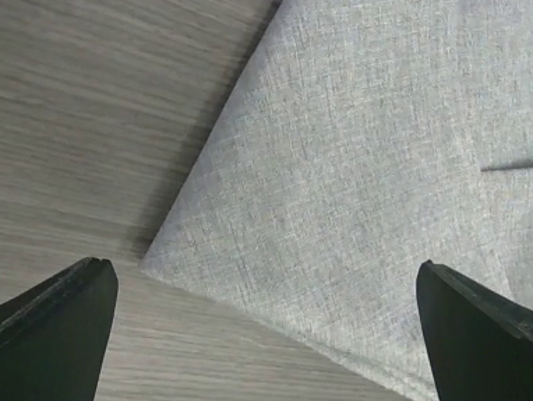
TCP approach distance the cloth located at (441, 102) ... 5 inches.
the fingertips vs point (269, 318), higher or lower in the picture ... Higher.
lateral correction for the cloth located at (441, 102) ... Right.
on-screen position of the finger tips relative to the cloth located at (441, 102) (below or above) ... Below.
